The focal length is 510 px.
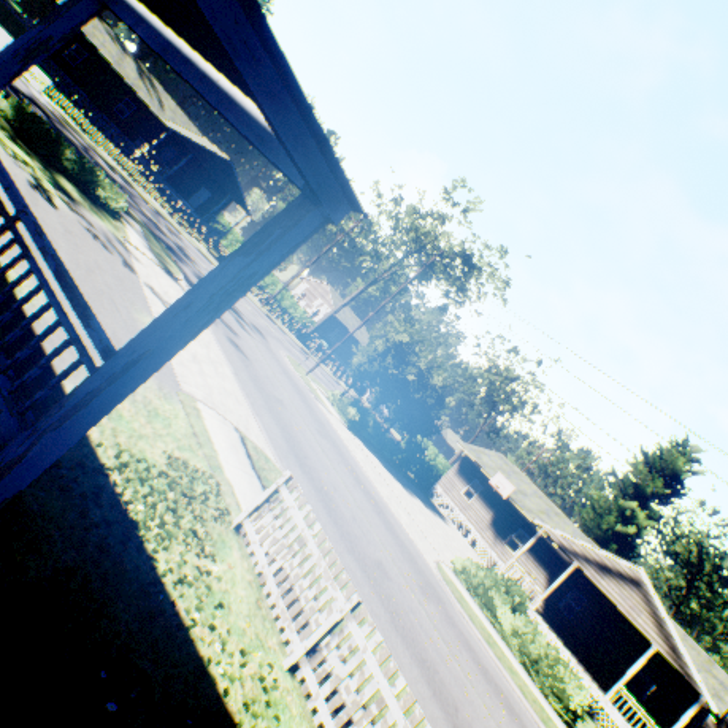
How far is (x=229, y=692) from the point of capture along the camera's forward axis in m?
5.78

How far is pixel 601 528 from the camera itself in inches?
1693

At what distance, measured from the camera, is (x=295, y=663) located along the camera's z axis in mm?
7099

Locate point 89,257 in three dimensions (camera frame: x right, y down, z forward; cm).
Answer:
(-713, -283, 1380)

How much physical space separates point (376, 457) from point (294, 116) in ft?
94.9

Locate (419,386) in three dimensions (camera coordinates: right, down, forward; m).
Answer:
(4.00, 1.49, 35.54)

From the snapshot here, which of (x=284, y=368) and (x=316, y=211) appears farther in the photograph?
(x=284, y=368)

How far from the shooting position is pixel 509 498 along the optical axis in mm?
35298

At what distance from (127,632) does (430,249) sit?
170 ft

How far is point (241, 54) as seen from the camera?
2.92 meters

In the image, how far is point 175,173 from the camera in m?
50.6

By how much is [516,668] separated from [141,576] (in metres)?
16.7

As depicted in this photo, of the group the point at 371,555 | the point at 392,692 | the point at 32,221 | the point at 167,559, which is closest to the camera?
the point at 32,221

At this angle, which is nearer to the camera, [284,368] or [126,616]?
[126,616]

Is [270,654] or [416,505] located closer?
[270,654]

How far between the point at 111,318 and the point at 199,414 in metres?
2.97

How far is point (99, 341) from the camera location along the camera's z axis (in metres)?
4.54

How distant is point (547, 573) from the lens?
32.8m

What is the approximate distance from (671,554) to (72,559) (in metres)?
71.2

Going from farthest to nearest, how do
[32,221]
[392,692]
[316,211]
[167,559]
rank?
1. [167,559]
2. [392,692]
3. [32,221]
4. [316,211]

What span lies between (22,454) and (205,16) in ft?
11.6

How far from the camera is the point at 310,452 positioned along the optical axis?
17601mm

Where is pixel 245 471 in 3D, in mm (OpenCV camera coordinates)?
(-2438, 2221, 11000)
